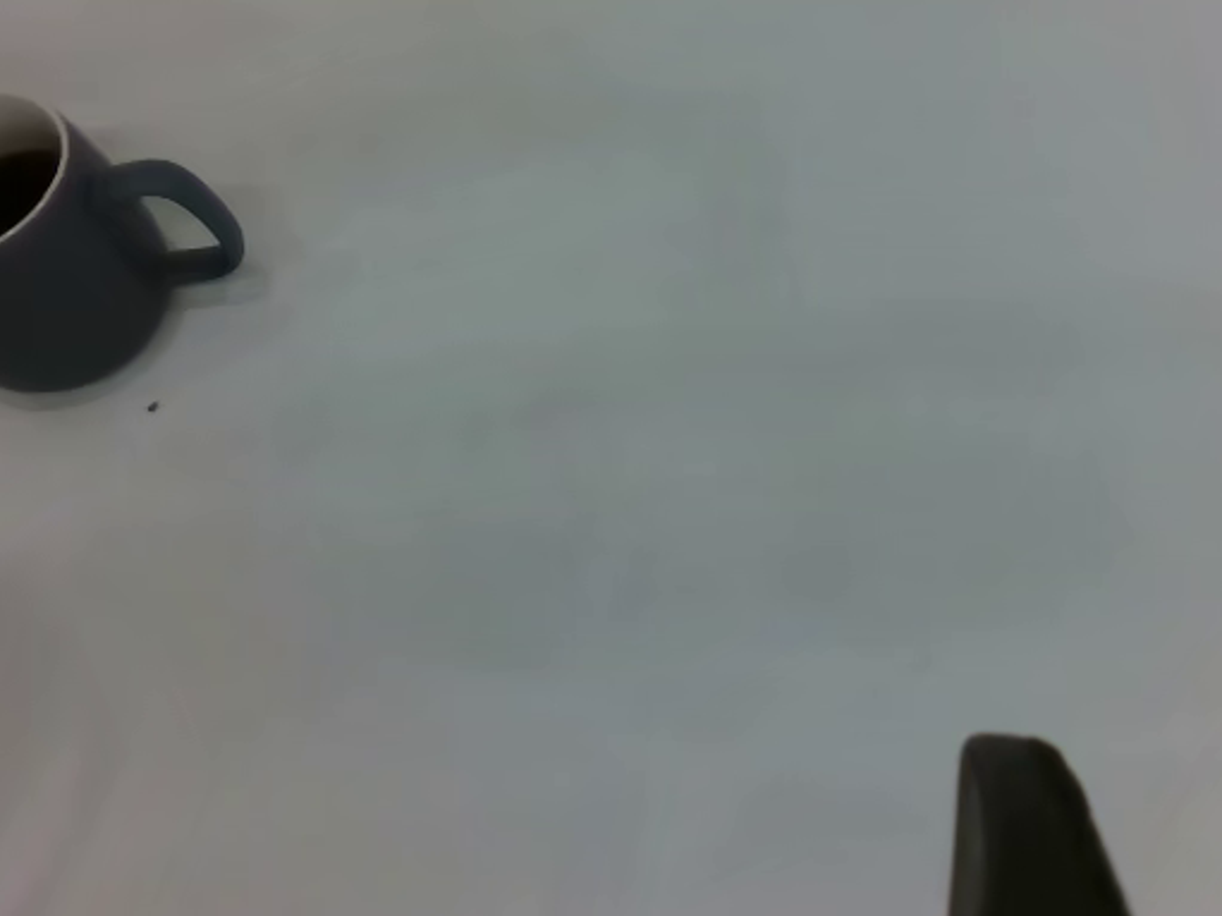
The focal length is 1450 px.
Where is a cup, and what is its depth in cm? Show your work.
Position in the image: (27, 281)
Edges: (82, 132), (82, 386)
Size in pixels = 386 - 132 = 254 px
True size: about 9.8 cm
Depth = focal length * true size / size in pixels = 1450 * 9.8 / 254 = 55.9 cm
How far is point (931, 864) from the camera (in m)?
0.456
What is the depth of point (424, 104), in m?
0.620
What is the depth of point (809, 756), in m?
0.474
